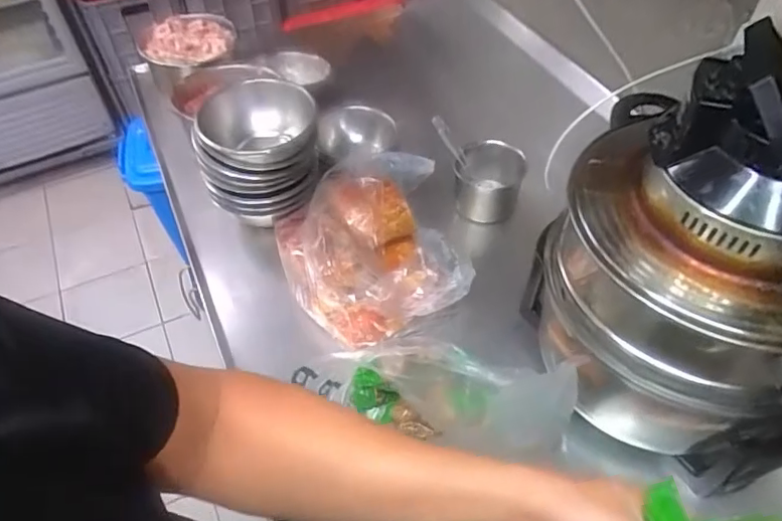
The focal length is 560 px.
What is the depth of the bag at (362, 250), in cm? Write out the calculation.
Edge pixels: (340, 163), (403, 330)
Actual size ~ 25.6 cm
Size in pixels = sqrt((403 - 340)**2 + (330 - 163)**2) = 178 px
Depth = focal length * actual size / size in pixels = 560 * 25.6 / 178 = 80.5 cm
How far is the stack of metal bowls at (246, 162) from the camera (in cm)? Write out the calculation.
Edge pixels: (257, 78), (258, 227)
Actual size ~ 22.5 cm
Size in pixels = sqrt((258 - 257)**2 + (227 - 78)**2) = 149 px
Depth = focal length * actual size / size in pixels = 560 * 22.5 / 149 = 84.6 cm
